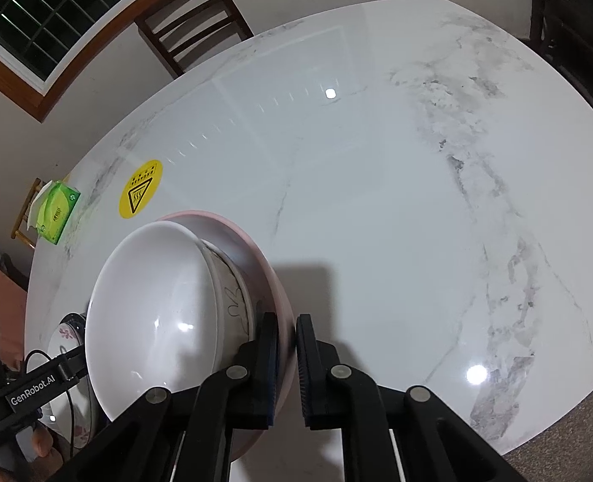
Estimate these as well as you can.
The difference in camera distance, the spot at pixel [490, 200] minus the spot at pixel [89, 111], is -64.7 centimeters.
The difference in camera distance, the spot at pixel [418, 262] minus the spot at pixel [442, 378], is 3.5 centimeters.
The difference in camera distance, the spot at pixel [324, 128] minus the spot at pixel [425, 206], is 6.2 centimeters.
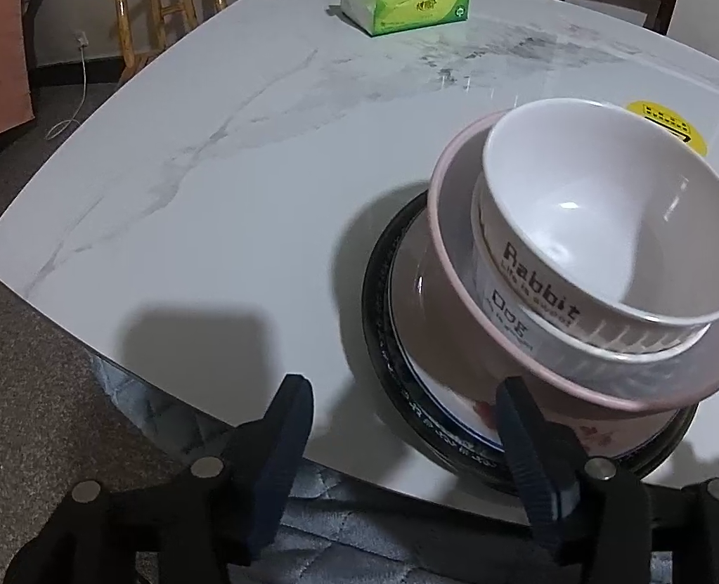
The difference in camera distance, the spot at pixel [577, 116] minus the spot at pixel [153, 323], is -9.0 centimeters.
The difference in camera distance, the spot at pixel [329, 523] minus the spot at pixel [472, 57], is -16.6 centimeters.
